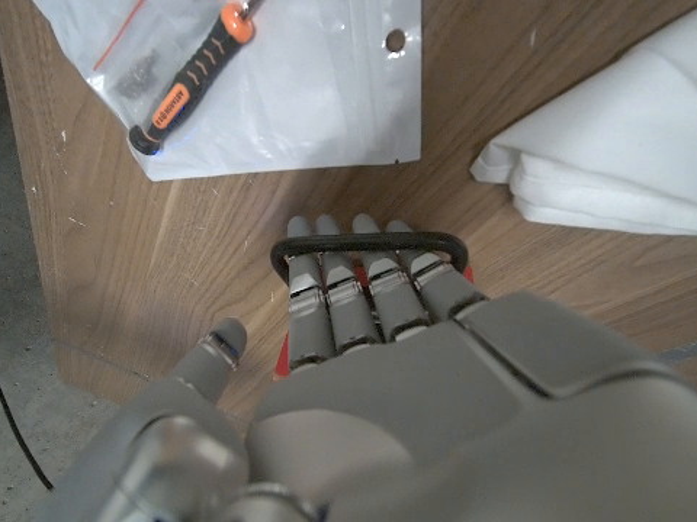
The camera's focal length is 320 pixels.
(1) Compute the depth of the orange-and-black screwdriver at (x=186, y=80) in camera coordinates.
(a) 26.1 cm (b) 15.3 cm (c) 44.6 cm (d) 76.3 cm
Solution: b
(2) Compute the depth of the white tissue at (x=665, y=145) in camera coordinates.
(a) 13.8 cm (b) 21.7 cm
Solution: a
(3) Compute the depth of the surface at (x=267, y=41) in camera coordinates.
(a) 14.7 cm (b) 98.3 cm (c) 52.2 cm (d) 27.8 cm
Solution: a
(4) Compute the depth of the surface at (x=250, y=21) in camera coordinates.
(a) 14.1 cm (b) 7.1 cm
Solution: a
(5) Compute the depth of the surface at (x=307, y=125) in camera coordinates.
(a) 11.0 cm (b) 16.7 cm (c) 25.4 cm (d) 38.5 cm
Solution: b
(6) Compute the depth of the surface at (x=280, y=221) in camera coordinates.
(a) 32.1 cm (b) 22.2 cm (c) 46.5 cm
Solution: b
